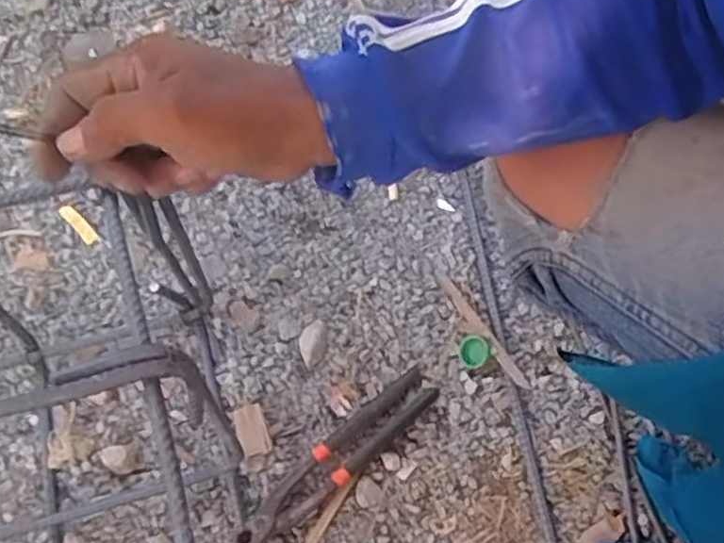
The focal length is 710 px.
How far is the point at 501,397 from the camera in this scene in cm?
67.6

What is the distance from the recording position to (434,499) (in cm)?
64.0

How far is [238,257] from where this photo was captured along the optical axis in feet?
2.480

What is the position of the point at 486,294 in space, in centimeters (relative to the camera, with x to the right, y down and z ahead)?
(12.6, 2.3, 71.9)

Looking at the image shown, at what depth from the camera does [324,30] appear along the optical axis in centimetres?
89.9

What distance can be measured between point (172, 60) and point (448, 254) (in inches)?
18.64

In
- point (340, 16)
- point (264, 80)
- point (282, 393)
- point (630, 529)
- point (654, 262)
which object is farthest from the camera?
point (340, 16)

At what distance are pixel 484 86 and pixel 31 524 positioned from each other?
53.3 centimetres

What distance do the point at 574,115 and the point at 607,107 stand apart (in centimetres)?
1.6

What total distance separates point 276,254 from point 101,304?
0.186 meters

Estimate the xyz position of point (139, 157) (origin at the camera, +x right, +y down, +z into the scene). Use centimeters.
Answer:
(-10.3, -5.3, 33.4)

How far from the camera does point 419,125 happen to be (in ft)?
1.138

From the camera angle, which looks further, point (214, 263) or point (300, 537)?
point (214, 263)

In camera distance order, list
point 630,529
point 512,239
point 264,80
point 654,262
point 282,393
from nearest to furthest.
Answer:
point 264,80
point 654,262
point 512,239
point 630,529
point 282,393

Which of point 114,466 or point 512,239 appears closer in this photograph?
point 512,239

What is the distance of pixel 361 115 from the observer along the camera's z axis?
1.084 ft

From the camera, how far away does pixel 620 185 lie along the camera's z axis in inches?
15.14

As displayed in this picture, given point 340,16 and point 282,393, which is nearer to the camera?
point 282,393

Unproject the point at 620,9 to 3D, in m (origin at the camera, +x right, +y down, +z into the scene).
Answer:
(0.122, -0.123, 0.336)

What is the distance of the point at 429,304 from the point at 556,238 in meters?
0.314

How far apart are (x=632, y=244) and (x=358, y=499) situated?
0.365 m

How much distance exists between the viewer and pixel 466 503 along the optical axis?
0.636m

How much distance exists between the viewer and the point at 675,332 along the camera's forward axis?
39.9 cm
